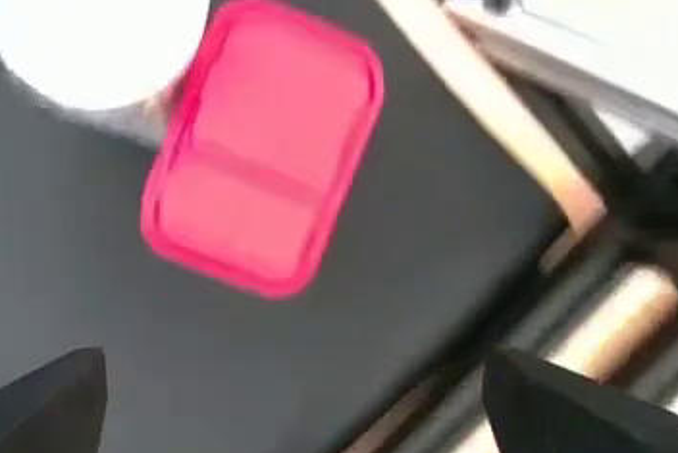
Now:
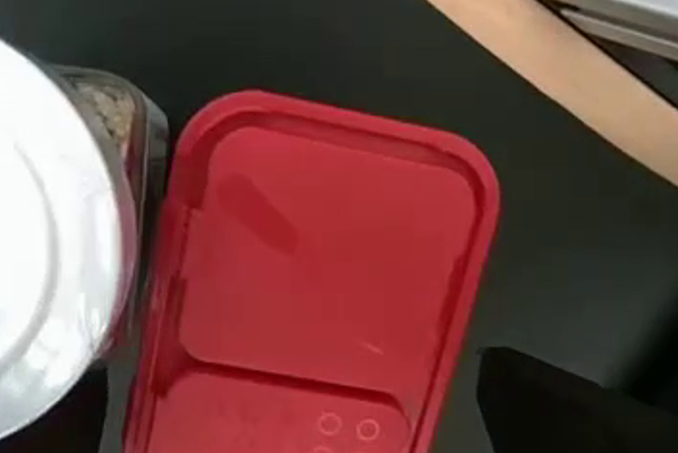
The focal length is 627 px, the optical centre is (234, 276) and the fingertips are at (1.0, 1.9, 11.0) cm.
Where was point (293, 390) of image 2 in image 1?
[248, 185]
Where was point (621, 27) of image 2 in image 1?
[505, 56]
